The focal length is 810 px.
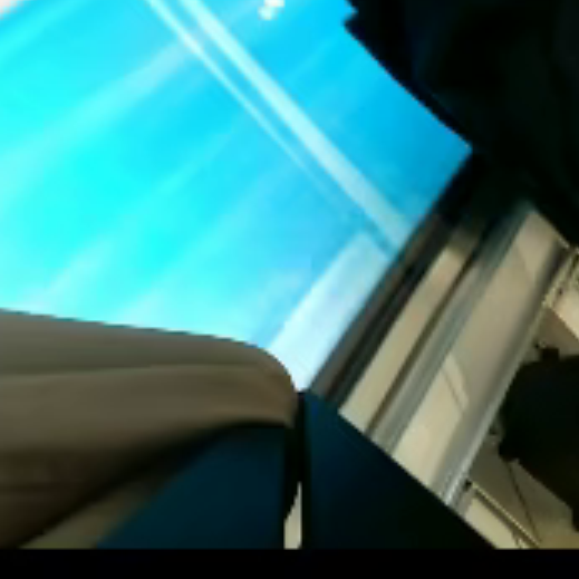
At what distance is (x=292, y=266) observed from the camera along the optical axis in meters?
0.523

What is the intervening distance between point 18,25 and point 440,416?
35.6cm

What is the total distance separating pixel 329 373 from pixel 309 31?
0.237 m

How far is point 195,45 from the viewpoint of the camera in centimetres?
51.4

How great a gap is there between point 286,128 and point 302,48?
0.203ft

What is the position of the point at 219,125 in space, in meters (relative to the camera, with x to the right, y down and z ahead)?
(-0.045, -0.105, 0.515)

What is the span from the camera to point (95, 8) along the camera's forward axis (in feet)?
1.585

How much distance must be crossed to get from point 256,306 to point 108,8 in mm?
203

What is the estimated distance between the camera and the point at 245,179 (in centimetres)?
51.8

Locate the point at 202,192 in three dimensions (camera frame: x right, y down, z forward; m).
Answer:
(-0.054, -0.061, 0.501)

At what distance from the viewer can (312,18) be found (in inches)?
22.12

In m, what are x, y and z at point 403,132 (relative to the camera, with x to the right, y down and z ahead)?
(0.083, -0.115, 0.585)

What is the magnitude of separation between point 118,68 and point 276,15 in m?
0.125

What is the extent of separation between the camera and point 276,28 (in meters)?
0.546

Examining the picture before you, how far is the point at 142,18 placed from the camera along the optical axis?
498mm

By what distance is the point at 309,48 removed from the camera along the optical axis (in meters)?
0.556

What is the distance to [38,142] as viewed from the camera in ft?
1.486
